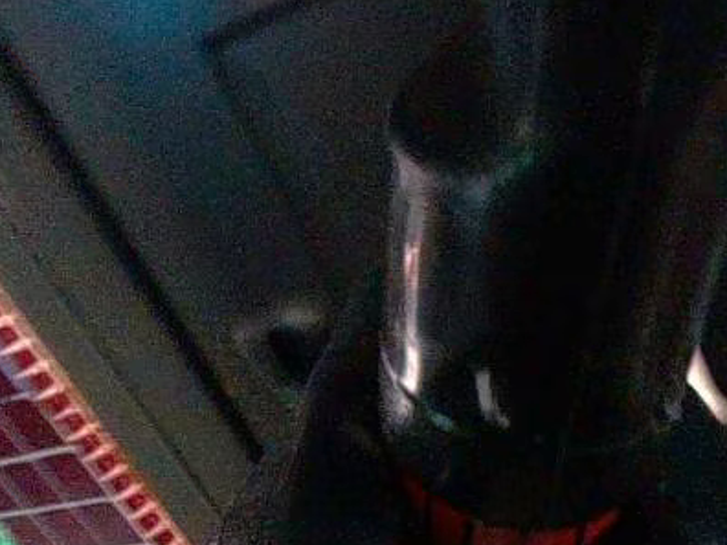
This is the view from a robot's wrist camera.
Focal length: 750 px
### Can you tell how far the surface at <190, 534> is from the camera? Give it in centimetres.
58.8 cm

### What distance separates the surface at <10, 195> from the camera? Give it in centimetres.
51.0 cm

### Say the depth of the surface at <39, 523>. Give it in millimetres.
620 mm

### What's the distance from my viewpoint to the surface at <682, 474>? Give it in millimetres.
60 mm

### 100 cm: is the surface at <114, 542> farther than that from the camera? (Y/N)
N

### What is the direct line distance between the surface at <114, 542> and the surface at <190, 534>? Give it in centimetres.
6.1 cm

